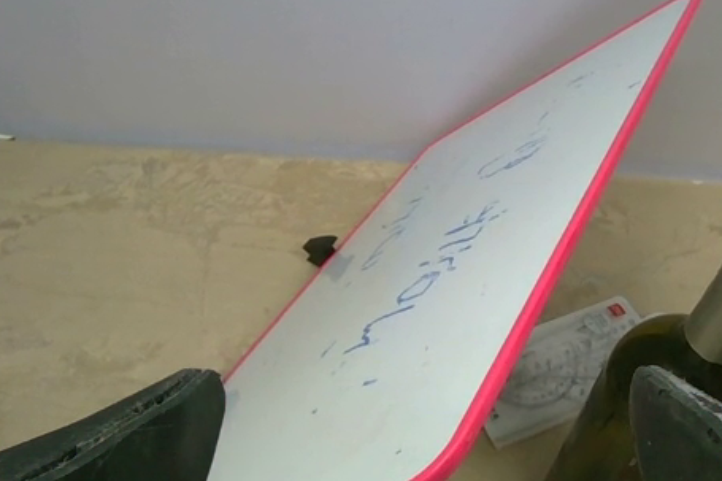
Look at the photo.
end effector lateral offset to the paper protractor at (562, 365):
3.5 inches to the right
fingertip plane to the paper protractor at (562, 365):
8.9 inches
